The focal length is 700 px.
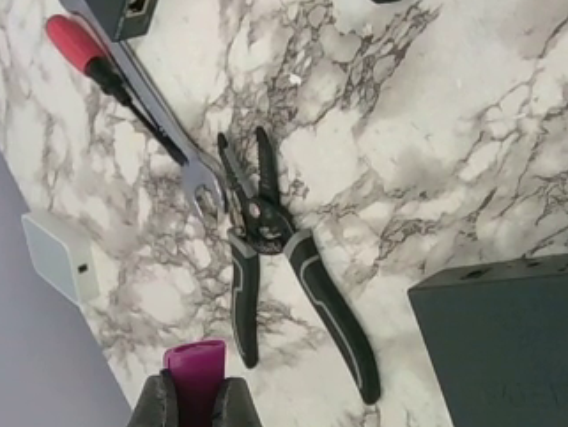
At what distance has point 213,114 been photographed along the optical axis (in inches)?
16.54

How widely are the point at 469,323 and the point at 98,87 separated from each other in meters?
0.35

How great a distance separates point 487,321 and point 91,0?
1.001 feet

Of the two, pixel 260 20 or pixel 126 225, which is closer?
pixel 260 20

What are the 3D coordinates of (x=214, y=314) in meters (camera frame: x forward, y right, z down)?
(0.500, -0.051, 0.074)

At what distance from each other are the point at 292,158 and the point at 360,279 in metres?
0.07

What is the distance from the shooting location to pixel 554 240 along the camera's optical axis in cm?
27.5

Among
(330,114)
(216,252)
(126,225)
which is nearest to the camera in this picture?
(330,114)

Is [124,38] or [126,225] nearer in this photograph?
[124,38]

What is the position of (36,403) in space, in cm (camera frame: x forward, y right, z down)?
(70.3, -26.4, 20.0)

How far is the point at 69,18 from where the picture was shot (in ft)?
1.66

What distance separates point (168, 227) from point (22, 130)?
0.834 ft

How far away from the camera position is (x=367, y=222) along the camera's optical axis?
351 millimetres

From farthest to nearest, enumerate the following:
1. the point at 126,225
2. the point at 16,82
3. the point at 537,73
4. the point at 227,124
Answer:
the point at 16,82
the point at 126,225
the point at 227,124
the point at 537,73

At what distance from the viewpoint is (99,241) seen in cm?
61.9

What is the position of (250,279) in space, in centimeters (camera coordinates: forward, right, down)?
(43.7, -2.2, 4.2)

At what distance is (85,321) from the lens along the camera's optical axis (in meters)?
0.76

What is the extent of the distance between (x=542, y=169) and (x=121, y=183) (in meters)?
0.36

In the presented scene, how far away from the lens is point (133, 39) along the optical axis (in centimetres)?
46.2

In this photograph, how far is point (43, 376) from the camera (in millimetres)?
718

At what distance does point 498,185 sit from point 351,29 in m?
0.10

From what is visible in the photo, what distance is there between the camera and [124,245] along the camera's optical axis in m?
0.58
